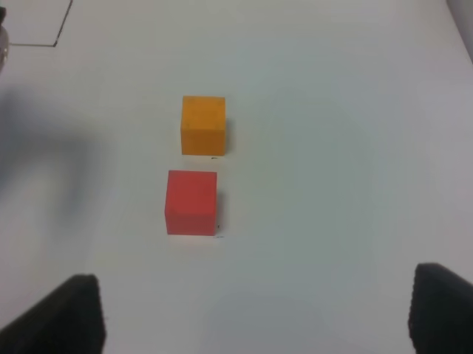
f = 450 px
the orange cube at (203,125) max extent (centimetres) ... 5.7
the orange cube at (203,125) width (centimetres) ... 4.0
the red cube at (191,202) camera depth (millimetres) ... 362
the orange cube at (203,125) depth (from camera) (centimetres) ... 41.1
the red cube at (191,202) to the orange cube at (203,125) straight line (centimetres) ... 8.4
